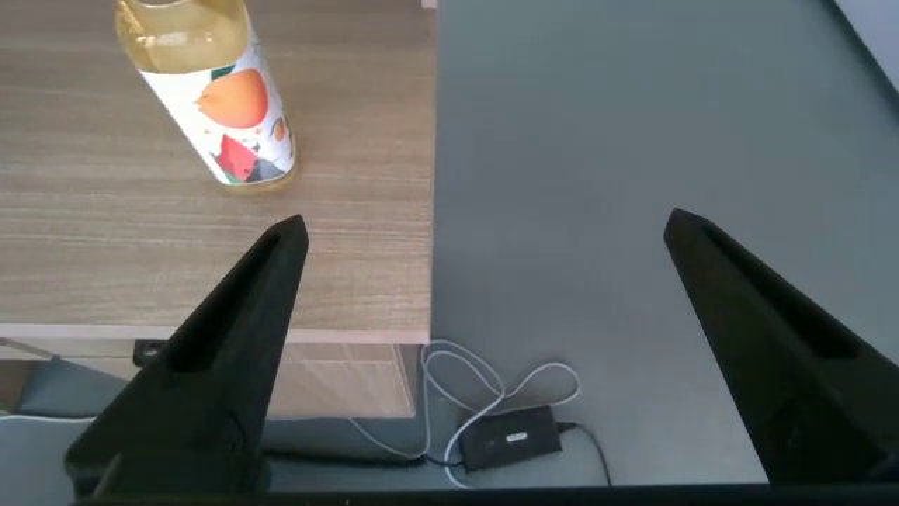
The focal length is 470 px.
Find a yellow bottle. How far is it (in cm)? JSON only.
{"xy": [188, 41], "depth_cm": 23.3}
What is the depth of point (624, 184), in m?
1.309
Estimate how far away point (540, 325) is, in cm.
110.8
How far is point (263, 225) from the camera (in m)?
0.341
